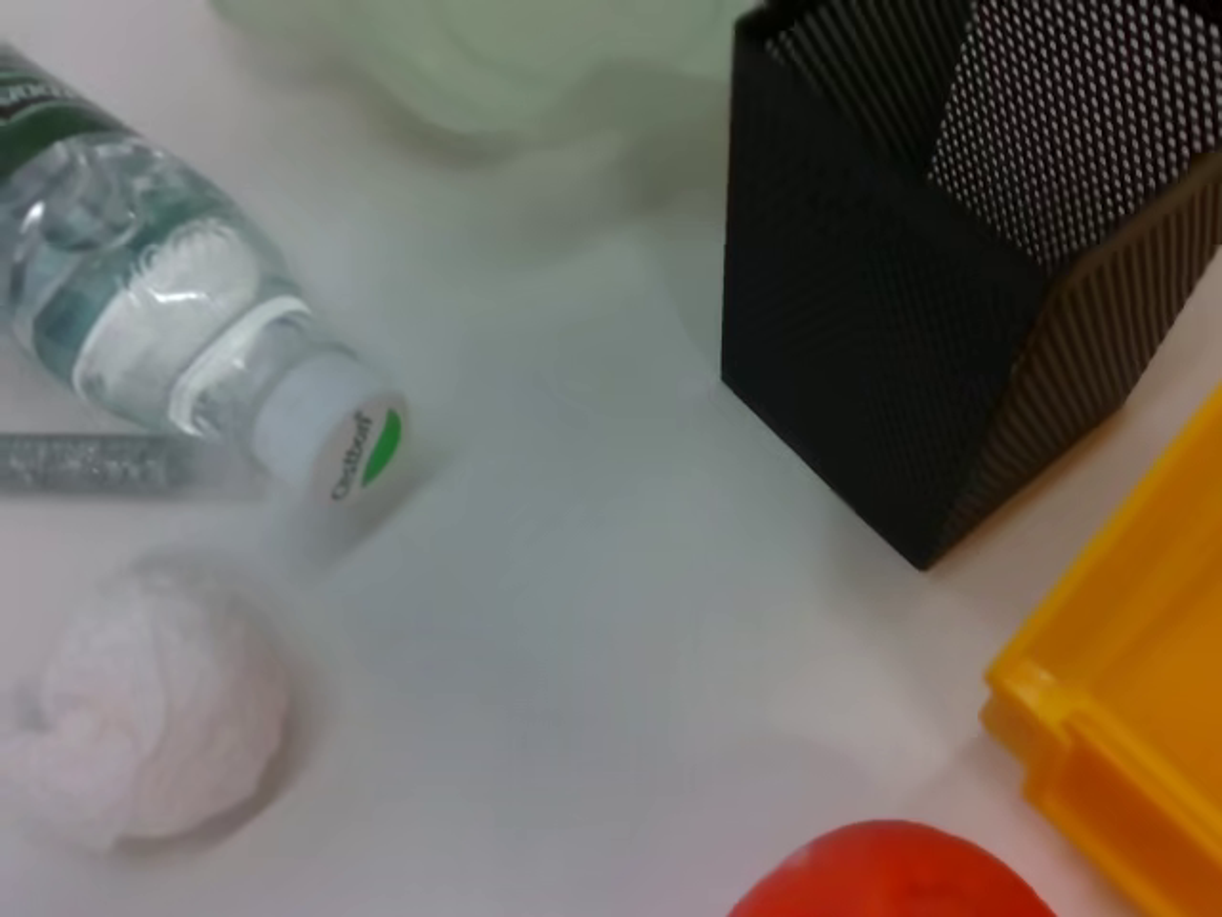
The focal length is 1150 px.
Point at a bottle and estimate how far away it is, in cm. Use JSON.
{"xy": [165, 304], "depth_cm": 25.6}
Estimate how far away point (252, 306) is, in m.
0.258
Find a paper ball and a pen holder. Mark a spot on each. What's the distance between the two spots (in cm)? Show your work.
Paper ball: pixel (146, 736), depth: about 21.8 cm
Pen holder: pixel (898, 285), depth: about 20.0 cm
Difference in the image plane: about 15.9 cm
Depth difference = 21.8 - 20.0 = 1.8 cm
Distance = sqrt(difference in the image plane^2 + depth difference^2) = sqrt(15.9^2 + 1.8^2) = 16.0 cm
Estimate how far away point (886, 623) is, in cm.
26.0
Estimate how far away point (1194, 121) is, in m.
0.215
